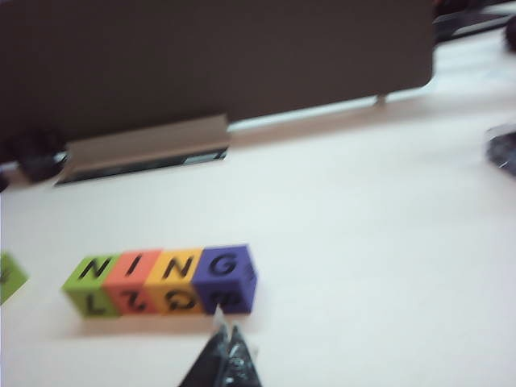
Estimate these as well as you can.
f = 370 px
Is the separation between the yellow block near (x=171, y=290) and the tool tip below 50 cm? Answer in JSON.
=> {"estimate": true}
